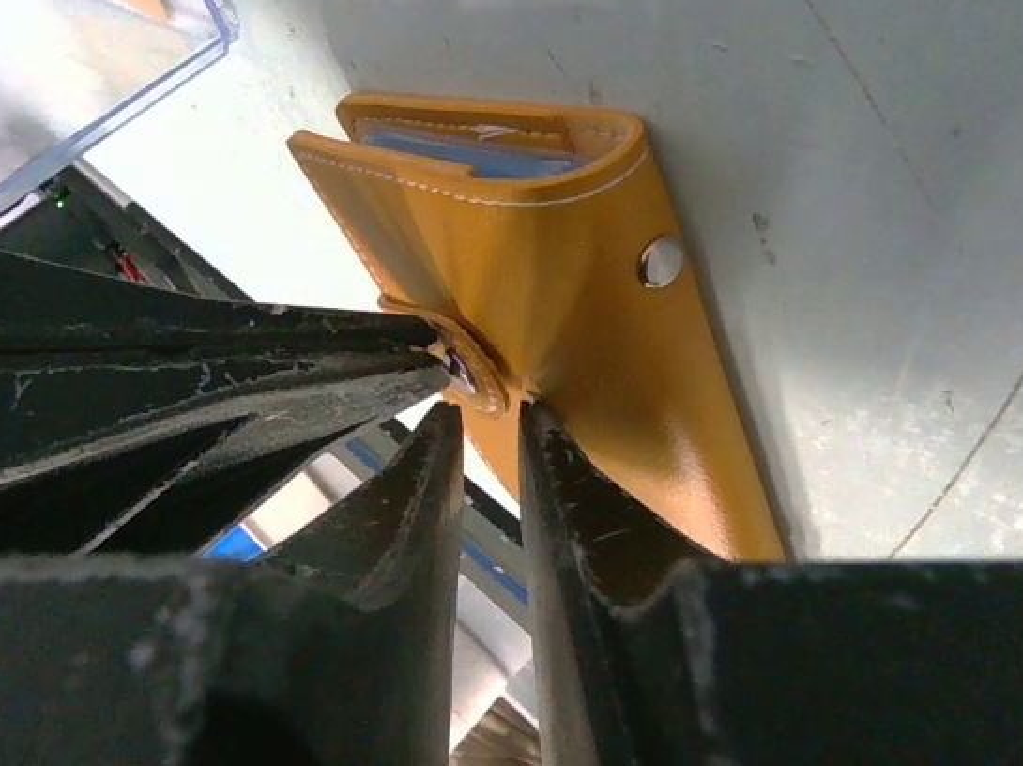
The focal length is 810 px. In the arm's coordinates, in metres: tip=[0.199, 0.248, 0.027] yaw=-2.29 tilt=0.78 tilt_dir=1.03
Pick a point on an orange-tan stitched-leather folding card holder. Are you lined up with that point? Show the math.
Orange-tan stitched-leather folding card holder: pixel (496, 201)
Where the gripper would land if it went straight down: (559, 349)
Error right in the image ≈ 0.000 m
Error up in the image ≈ 0.058 m
Image right, in the arm's axes = (cos(yaw), sin(yaw)) = (cos(-2.29), sin(-2.29)) = (-0.659, -0.752)
Image up, in the arm's axes = (-sin(yaw), cos(yaw)) = (0.752, -0.659)
Move = error right * image right + error up * image up = 0.000 * (-0.659, -0.752) + 0.058 * (0.752, -0.659) = (0.044, -0.038) m
New position = tip + move = (0.199, 0.248) + (0.044, -0.038) = (0.243, 0.210) m
Distance to move = sqrt(0.044^2 + (-0.038)^2) = 0.058 m
Lined up (within 0.02 m)? 0.058 >= 0.02, so no
